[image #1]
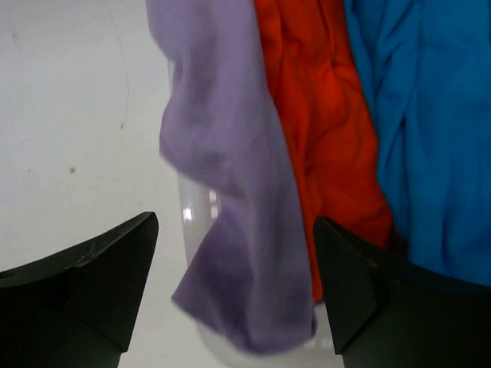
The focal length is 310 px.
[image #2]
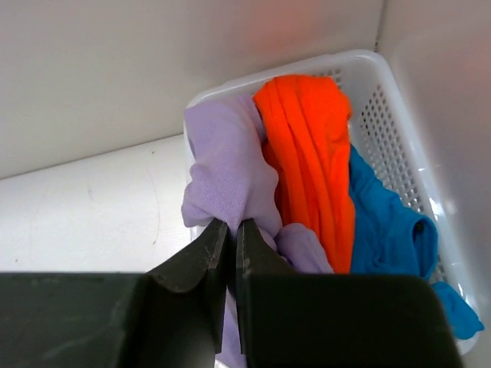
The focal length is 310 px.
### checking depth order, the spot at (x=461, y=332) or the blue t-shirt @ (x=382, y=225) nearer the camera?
the spot at (x=461, y=332)

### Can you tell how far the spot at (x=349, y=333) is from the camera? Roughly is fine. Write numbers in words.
three centimetres

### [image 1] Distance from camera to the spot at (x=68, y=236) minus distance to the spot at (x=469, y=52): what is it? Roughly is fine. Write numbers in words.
thirteen centimetres

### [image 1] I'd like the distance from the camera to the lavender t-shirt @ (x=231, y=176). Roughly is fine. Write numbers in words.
seventeen centimetres

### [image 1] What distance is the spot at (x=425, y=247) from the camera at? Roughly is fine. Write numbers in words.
nineteen centimetres

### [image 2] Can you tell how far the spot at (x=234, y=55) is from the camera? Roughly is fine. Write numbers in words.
thirty-nine centimetres

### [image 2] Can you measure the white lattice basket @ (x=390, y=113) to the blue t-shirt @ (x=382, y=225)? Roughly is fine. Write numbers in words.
fourteen centimetres

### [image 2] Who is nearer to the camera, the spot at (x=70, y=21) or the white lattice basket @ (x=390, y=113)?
the spot at (x=70, y=21)

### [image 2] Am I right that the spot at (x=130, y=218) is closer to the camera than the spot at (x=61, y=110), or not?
no

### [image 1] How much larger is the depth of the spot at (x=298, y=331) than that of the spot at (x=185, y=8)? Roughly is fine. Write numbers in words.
three centimetres

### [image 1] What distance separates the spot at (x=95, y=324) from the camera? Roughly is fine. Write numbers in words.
nine centimetres

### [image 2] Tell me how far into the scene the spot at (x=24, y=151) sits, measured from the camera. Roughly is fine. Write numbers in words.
fifty centimetres

